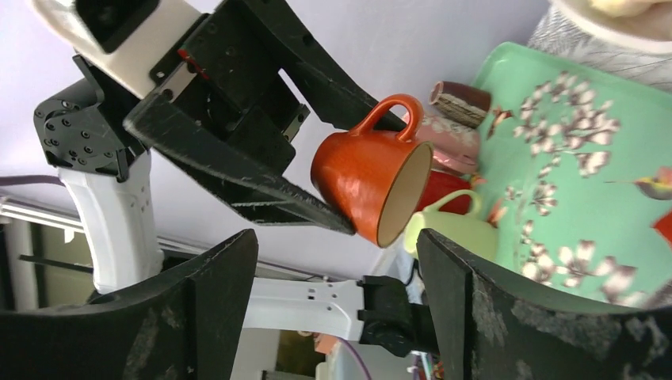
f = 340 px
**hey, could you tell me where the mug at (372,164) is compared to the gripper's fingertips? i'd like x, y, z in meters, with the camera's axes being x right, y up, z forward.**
0.017, 0.033, 0.020

